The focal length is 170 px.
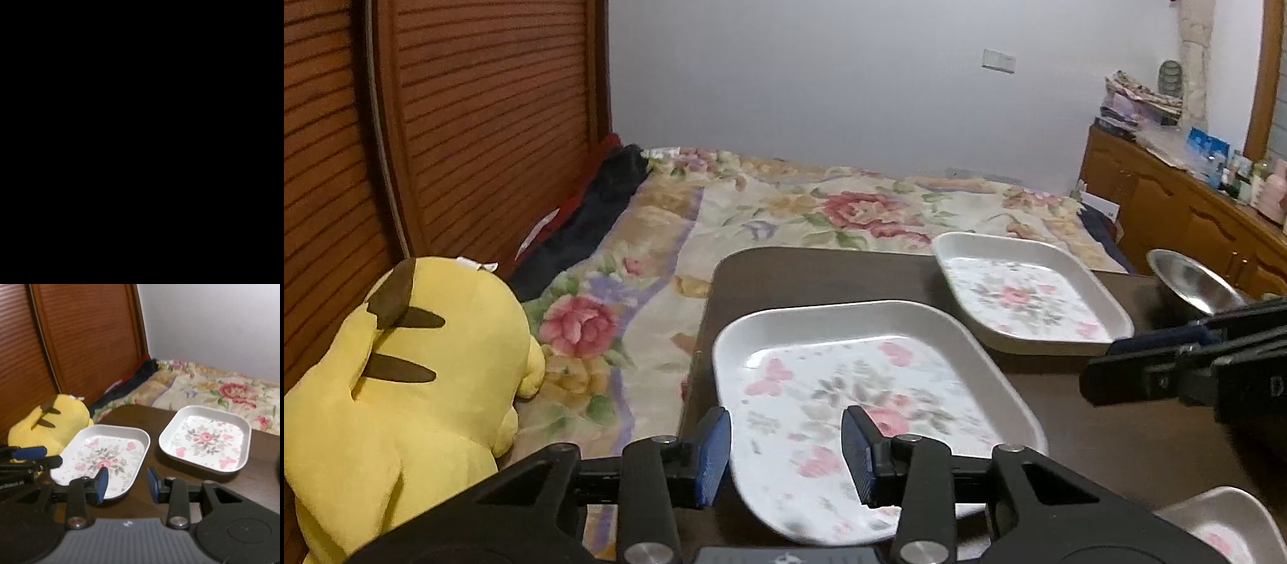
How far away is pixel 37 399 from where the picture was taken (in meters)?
0.669

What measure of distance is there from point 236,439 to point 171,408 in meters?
0.596

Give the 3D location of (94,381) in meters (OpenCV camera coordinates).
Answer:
(-0.249, -0.238, 0.920)

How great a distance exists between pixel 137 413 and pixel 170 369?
3.018ft

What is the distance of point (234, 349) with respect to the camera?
1.433 m

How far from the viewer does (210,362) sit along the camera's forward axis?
5.405 ft

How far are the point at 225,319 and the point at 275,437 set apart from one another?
156.9cm

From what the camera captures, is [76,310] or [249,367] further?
[249,367]

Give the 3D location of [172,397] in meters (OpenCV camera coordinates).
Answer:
(0.181, -0.148, 0.949)

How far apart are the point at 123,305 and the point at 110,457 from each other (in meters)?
1.068

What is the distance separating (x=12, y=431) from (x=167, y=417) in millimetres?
573

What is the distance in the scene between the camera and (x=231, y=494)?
0.072 m

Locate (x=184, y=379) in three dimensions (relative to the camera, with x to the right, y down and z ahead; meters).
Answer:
(0.300, -0.297, 1.113)

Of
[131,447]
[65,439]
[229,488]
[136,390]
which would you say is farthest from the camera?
[136,390]

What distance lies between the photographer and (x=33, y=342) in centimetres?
57.7

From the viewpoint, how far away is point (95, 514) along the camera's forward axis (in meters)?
0.203

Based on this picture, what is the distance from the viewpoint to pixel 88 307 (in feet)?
2.404

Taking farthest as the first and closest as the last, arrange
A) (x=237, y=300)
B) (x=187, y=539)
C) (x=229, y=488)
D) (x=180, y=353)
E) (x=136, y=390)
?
(x=180, y=353)
(x=237, y=300)
(x=136, y=390)
(x=229, y=488)
(x=187, y=539)

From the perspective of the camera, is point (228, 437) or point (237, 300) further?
point (237, 300)

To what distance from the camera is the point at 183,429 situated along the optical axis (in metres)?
0.314

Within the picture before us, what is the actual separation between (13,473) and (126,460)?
174 mm

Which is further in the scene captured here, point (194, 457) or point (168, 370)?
point (168, 370)

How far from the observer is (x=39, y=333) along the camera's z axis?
0.582 metres
